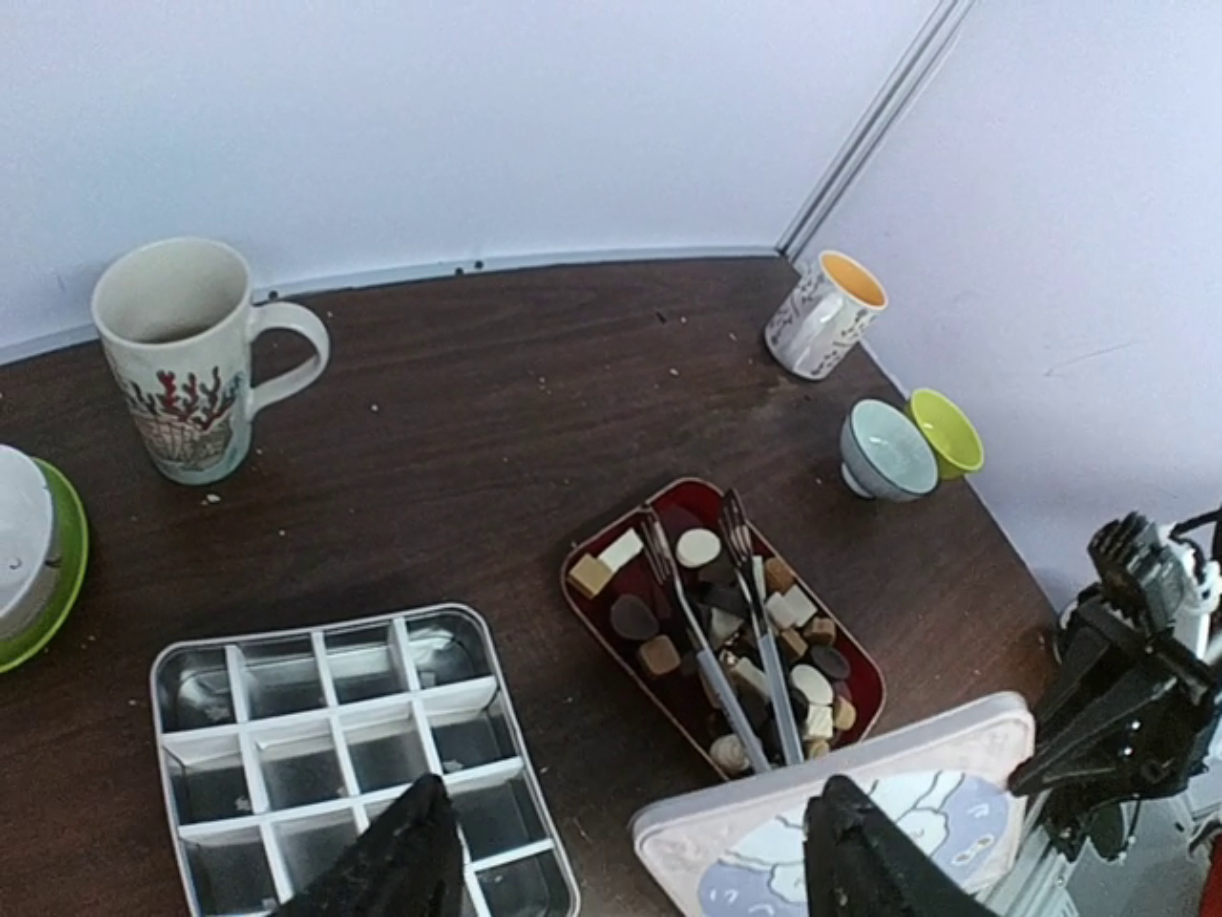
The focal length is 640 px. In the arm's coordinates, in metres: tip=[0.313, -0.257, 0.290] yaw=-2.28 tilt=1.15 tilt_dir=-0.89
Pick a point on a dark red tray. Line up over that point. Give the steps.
Dark red tray: pixel (684, 505)
Where the gripper would land: (444, 877)
Error right in the picture ≈ 0.145 m
Error up in the picture ≈ 0.287 m
Picture right, in the arm's axes = (cos(yaw), sin(yaw)) = (cos(-2.28), sin(-2.28)) = (-0.651, -0.759)
Picture up, in the arm's axes = (-sin(yaw), cos(yaw)) = (0.759, -0.651)
Move = error right × picture right + error up × picture up = 0.145 × (-0.651, -0.759) + 0.287 × (0.759, -0.651) = (0.123, -0.297) m
Target = tip + move = (0.313, -0.257) + (0.123, -0.297) = (0.436, -0.554) m
Length of the move = √(0.123² + (-0.297)²) = 0.321 m
Already lined up (within 0.02 m)? 0.321 ≥ 0.02, so no
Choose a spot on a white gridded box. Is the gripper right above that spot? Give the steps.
White gridded box: pixel (294, 734)
Where the gripper would land: (444, 877)
Error right in the picture ≈ -0.089 m
Error up in the picture ≈ 0.056 m
Picture right, in the arm's axes = (cos(yaw), sin(yaw)) = (cos(-2.28), sin(-2.28)) = (-0.651, -0.759)
Picture up, in the arm's axes = (-sin(yaw), cos(yaw)) = (0.759, -0.651)
Move = error right × picture right + error up × picture up = -0.089 × (-0.651, -0.759) + 0.056 × (0.759, -0.651) = (0.100, 0.031) m
Target = tip + move = (0.313, -0.257) + (0.100, 0.031) = (0.413, -0.226) m
Length of the move = √(0.100² + 0.031²) = 0.105 m
Lined up (within 0.02 m)? 0.105 ≥ 0.02, so no
